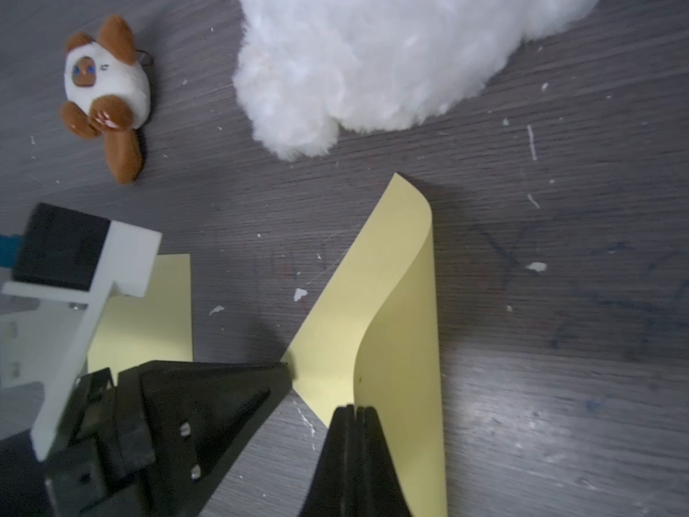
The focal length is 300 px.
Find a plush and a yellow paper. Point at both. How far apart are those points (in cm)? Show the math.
Plush: at (105, 109), depth ≈ 22.2 cm
Yellow paper: at (157, 327), depth ≈ 25.2 cm
Offset in the image plane ≈ 15.8 cm
Depth offset = 25.2 − 22.2 = 3.0 cm
Distance = √(offset in the image plane² + depth offset²) = √(15.8² + 3.0²) = 16.1 cm
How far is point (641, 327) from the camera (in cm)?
13.1
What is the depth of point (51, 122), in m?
0.32
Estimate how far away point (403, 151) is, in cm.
17.1
